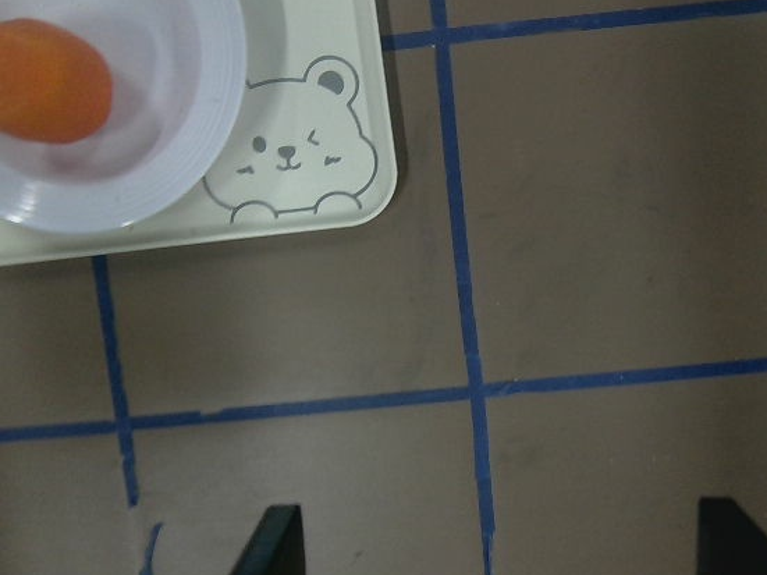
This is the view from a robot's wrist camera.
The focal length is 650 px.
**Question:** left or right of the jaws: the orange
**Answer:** Left

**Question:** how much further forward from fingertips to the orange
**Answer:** 8.8 inches

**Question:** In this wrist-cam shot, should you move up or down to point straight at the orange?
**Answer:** Up

